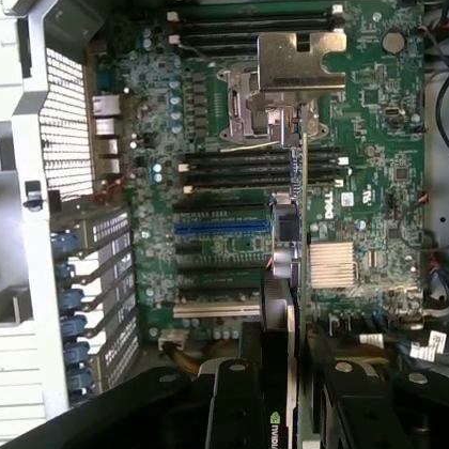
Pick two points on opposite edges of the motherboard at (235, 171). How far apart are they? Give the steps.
Real size ≈ 28.8 cm
Edges: (123, 176), (424, 163)
Size in the image = √((424 - 123)² + (176 - 163)²) = 301 px
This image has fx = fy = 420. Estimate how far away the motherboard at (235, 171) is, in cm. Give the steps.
Depth = focal length × real size / size in the image = 420 × 28.8 / 301 = 40.2 cm
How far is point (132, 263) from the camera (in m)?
0.41
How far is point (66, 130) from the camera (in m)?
0.32
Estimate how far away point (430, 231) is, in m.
0.42
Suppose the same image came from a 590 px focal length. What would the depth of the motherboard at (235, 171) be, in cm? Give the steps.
Depth = focal length × real size / size in the image = 590 × 28.8 / 301 = 56.5 cm
